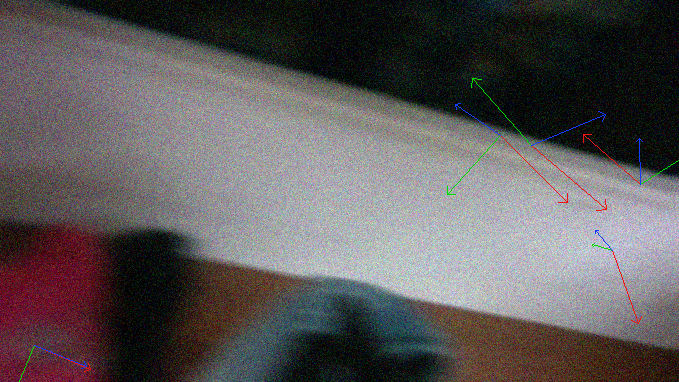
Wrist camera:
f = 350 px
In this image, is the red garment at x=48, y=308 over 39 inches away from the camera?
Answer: nope
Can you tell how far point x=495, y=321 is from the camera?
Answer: 29.1 inches
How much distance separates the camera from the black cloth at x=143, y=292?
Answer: 21.1 inches
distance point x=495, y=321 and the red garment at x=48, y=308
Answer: 31.1 inches
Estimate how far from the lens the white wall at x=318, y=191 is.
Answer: 21.6 inches
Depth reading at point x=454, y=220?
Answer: 22.8 inches
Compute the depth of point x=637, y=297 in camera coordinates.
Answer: 27.7 inches
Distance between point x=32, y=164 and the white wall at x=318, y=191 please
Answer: 17.5 inches
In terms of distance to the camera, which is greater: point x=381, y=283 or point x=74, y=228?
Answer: point x=381, y=283
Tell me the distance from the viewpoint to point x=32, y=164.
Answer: 20.8 inches
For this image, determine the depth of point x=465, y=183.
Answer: 20.9 inches
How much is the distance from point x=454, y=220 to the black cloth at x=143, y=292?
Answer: 20.3 inches
